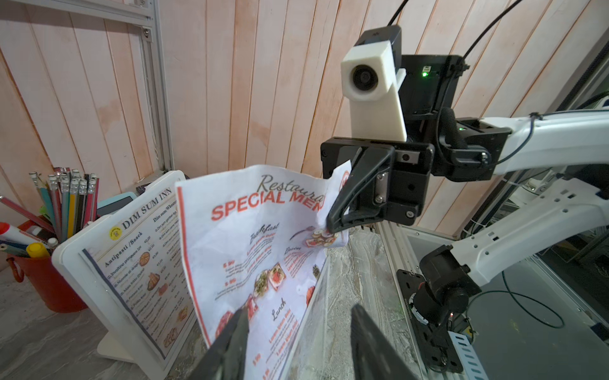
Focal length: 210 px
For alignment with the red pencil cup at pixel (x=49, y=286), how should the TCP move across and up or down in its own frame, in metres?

0.339 metres left, 0.146 metres down

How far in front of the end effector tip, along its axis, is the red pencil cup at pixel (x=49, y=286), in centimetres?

Approximately 14.2 centimetres

